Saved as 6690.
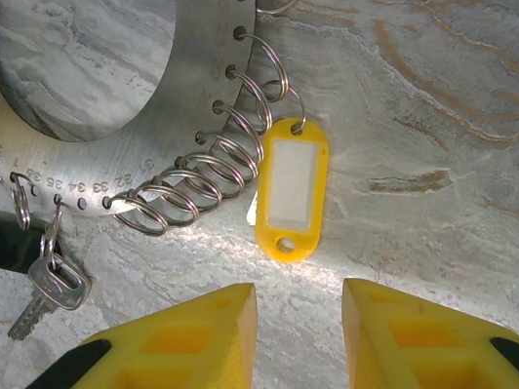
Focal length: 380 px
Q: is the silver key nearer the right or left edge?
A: Left
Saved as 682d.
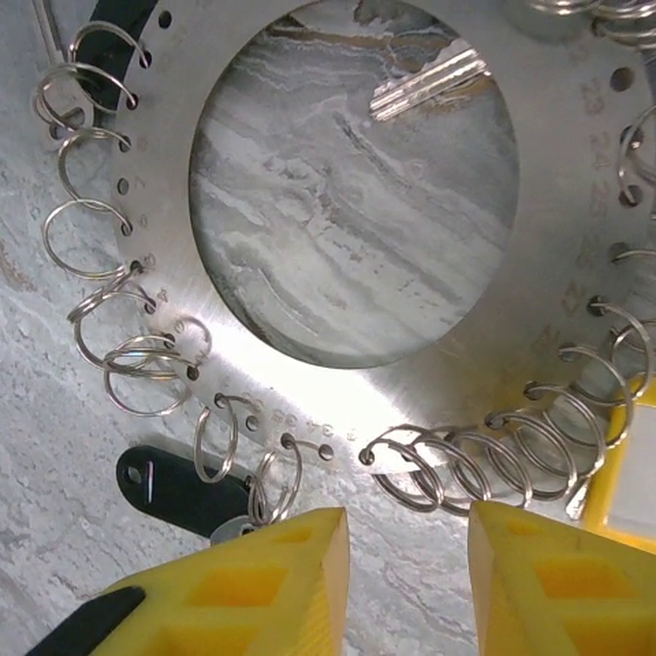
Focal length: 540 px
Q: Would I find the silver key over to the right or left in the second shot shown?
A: Right
